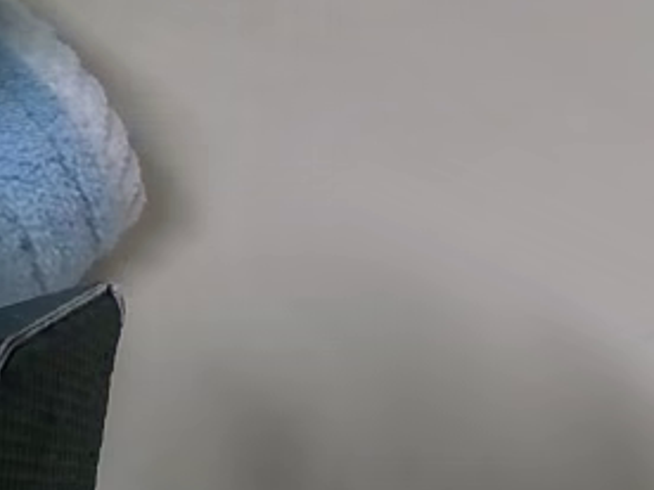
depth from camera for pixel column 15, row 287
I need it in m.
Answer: 0.144 metres
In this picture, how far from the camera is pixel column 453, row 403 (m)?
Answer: 0.168 metres
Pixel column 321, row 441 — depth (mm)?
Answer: 158 millimetres
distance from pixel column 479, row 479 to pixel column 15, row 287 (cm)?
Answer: 8.2 centimetres
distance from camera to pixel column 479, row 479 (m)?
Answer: 0.157 metres
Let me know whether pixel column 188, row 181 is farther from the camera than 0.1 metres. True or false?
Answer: true
